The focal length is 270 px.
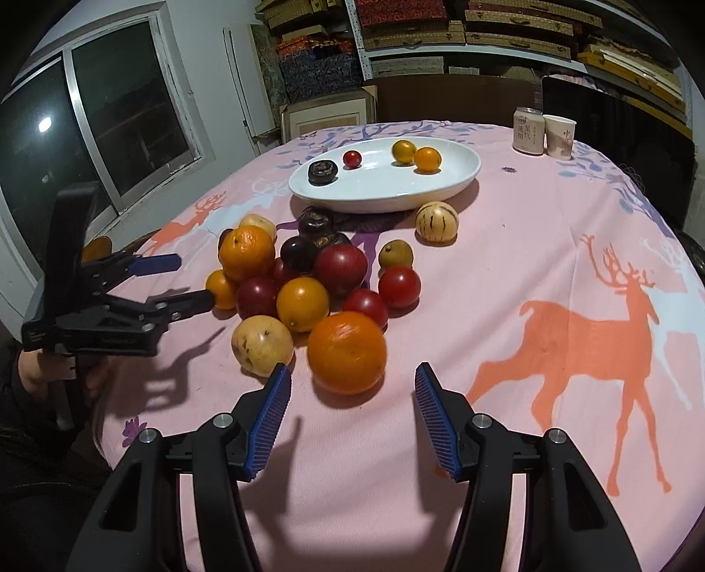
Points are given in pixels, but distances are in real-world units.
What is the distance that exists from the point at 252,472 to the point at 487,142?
0.611 m

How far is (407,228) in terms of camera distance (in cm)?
26.0

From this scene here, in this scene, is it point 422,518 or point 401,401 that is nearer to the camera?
point 422,518

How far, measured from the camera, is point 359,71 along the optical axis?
114.1cm

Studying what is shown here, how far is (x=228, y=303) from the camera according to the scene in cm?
21.3

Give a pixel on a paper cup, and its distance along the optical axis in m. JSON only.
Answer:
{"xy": [560, 137], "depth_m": 0.326}

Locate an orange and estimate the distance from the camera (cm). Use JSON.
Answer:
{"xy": [347, 352], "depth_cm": 13.4}

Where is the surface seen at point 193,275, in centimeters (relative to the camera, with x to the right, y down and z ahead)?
(-19.0, -2.9, 28.0)

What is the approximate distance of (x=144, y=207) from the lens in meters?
0.965

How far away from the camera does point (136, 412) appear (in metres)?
0.155

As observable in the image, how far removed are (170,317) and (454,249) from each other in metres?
0.232

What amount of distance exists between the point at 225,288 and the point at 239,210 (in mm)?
217

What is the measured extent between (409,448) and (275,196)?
39.0 cm

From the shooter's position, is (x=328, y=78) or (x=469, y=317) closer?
(x=469, y=317)

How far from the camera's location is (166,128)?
97.7cm

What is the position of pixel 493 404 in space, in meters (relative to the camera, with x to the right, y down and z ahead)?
(0.075, 0.056, 0.125)

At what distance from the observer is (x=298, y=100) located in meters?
1.418

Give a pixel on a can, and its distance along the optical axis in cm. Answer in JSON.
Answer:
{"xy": [529, 131], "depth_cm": 34.9}

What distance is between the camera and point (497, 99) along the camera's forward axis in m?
0.895

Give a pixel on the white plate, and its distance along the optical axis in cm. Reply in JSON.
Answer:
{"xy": [445, 194], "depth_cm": 24.6}

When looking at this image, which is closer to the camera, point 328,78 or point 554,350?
point 554,350
